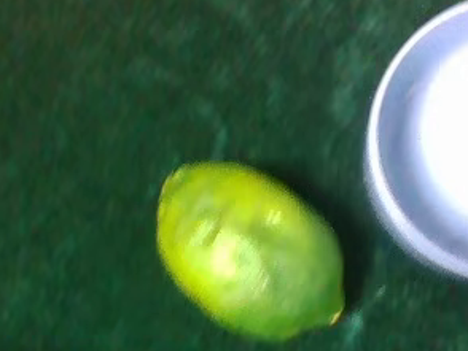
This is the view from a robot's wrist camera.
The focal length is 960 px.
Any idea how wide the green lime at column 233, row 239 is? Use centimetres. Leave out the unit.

5.8

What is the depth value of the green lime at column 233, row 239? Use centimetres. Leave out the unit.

36.9

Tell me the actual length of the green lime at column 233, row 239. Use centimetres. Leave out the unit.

8.8

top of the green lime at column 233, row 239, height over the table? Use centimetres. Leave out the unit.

6.5

